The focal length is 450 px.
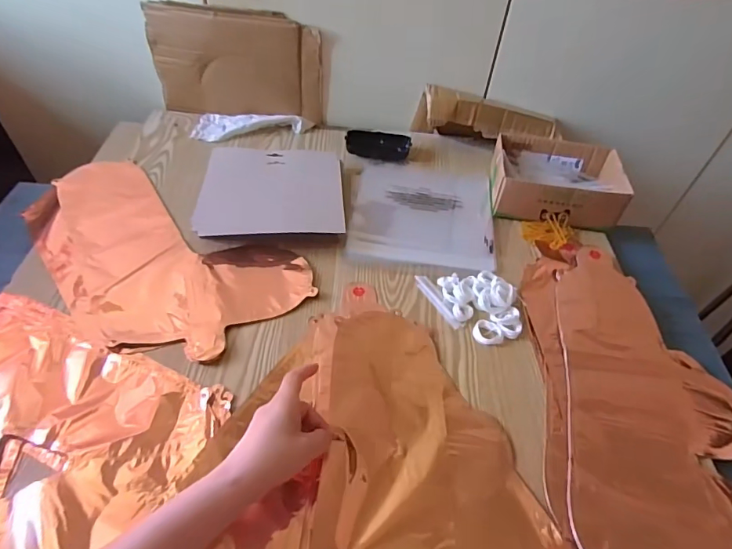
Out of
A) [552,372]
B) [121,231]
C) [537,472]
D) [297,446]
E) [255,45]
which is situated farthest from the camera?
[255,45]

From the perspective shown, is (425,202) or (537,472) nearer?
(537,472)

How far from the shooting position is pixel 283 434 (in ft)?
1.256

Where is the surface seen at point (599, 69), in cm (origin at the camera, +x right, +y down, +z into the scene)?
(39.9, -35.1, 77.4)

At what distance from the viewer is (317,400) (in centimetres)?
48.5

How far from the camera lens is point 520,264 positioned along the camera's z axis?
2.017ft

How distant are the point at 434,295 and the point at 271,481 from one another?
306 millimetres

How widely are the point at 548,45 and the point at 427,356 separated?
0.572m

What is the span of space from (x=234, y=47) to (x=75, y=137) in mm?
565

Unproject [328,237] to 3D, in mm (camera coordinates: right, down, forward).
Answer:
(-53, -53, 639)

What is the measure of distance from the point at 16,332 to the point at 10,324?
0.66 inches

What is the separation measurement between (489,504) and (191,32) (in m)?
0.776

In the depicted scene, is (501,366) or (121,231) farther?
(121,231)

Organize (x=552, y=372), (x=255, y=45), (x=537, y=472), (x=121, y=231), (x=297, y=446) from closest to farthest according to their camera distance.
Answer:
(x=297, y=446) → (x=537, y=472) → (x=552, y=372) → (x=121, y=231) → (x=255, y=45)

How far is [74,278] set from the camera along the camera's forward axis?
570 millimetres

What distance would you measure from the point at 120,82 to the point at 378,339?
1001mm

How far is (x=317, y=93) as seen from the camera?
0.803 m

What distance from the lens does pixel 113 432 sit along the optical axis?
44.5 centimetres

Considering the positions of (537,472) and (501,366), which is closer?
(537,472)

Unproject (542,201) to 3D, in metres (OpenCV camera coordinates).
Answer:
(0.258, -0.107, 0.658)

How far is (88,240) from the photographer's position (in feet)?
2.005

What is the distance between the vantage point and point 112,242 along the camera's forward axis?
0.615m

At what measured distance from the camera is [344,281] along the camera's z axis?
0.593 metres
